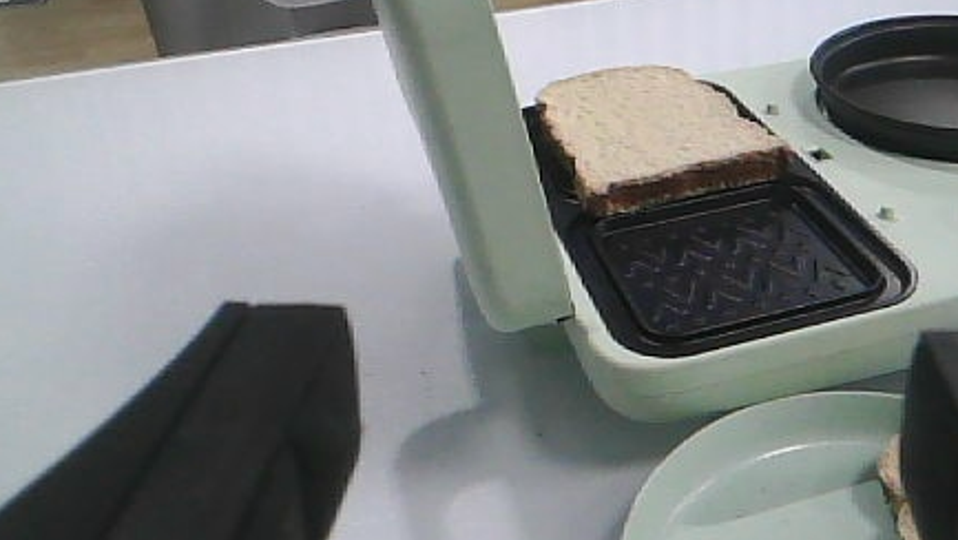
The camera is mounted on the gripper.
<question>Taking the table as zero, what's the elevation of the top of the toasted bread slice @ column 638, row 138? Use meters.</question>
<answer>about 0.080 meters</answer>
